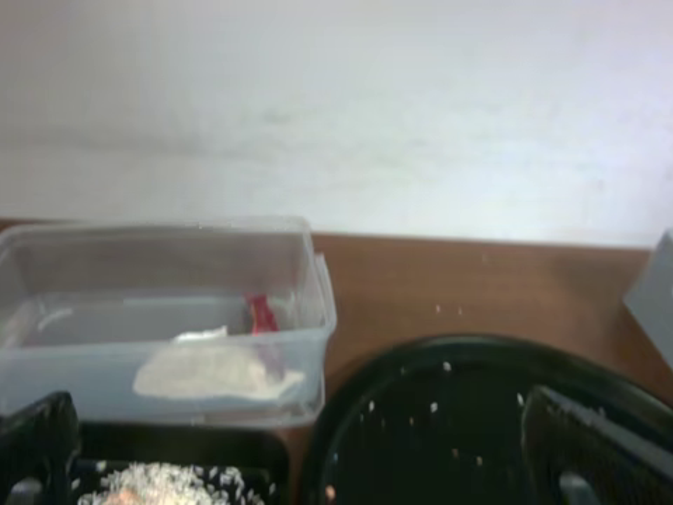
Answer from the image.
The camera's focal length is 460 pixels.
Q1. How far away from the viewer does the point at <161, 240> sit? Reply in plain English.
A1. The point at <161, 240> sits about 49.4cm away.

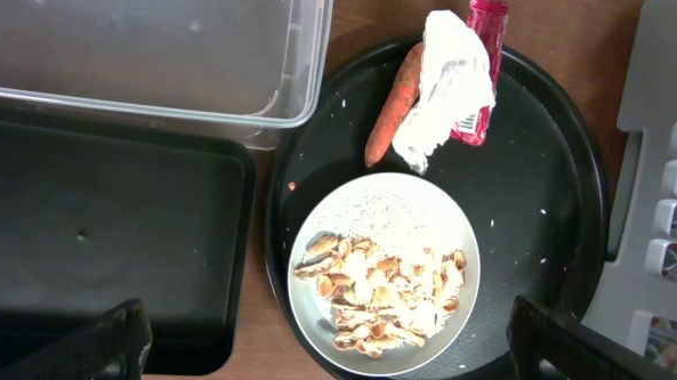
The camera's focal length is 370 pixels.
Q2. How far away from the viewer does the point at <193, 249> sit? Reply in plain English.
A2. The point at <193, 249> sits about 32.2cm away.

